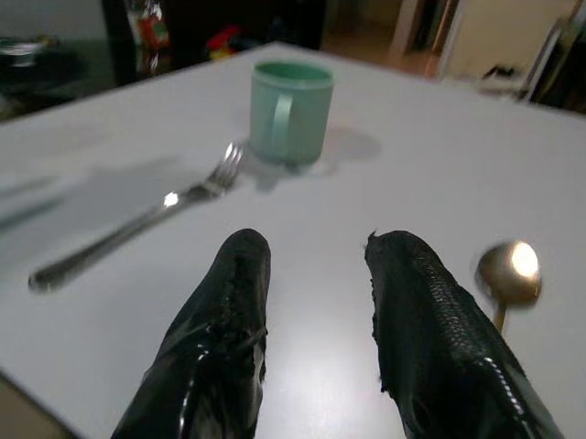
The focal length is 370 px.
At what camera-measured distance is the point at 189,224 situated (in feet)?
0.971

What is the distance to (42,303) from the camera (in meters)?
0.227

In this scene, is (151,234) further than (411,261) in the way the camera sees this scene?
Yes

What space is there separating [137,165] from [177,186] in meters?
0.055

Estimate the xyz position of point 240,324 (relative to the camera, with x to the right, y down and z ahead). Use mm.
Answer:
(-9, 19, 65)

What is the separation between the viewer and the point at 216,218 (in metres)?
0.306

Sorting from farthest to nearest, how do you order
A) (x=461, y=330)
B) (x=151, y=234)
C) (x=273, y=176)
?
(x=273, y=176)
(x=151, y=234)
(x=461, y=330)

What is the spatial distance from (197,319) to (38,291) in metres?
0.225

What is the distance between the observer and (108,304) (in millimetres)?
230

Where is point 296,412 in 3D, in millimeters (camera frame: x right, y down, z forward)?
(2, 99, 187)

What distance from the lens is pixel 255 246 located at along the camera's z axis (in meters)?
0.092

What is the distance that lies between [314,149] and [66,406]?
294mm

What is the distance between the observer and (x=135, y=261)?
25.9 cm

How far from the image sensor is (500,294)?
10.14 inches

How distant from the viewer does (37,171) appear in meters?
0.340

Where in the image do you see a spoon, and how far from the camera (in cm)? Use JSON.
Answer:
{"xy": [510, 270], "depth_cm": 26.5}

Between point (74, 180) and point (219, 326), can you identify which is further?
point (74, 180)

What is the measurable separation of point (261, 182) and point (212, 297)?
29.1 centimetres
